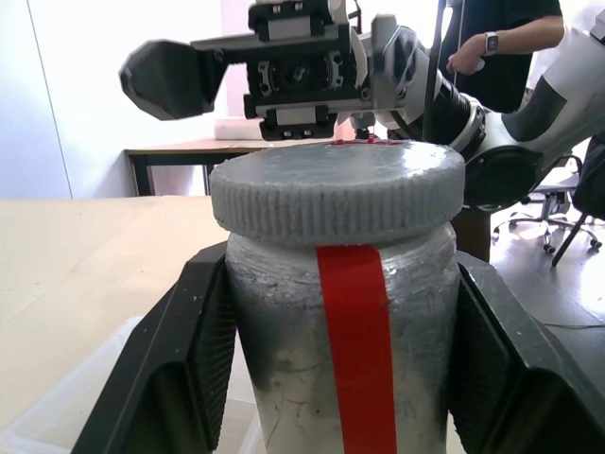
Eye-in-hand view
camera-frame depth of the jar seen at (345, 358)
0.065 m.
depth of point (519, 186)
0.316 m.
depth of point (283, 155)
0.083 m.
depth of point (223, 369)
0.079 m.
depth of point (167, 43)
0.141 m.
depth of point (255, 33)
0.160 m.
